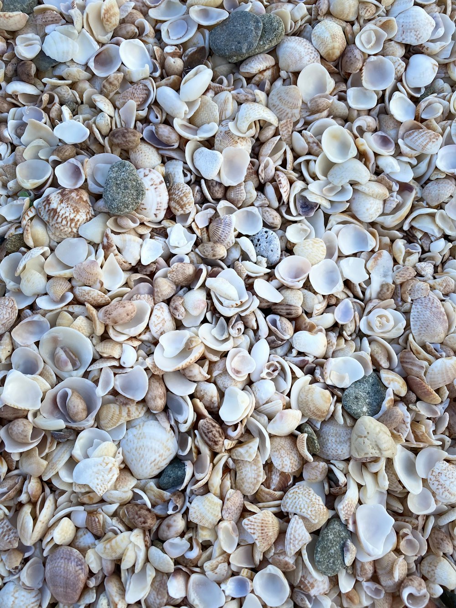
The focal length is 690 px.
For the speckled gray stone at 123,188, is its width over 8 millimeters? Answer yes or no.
yes

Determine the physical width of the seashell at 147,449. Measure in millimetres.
25 millimeters

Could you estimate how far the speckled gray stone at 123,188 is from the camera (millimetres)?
321 millimeters

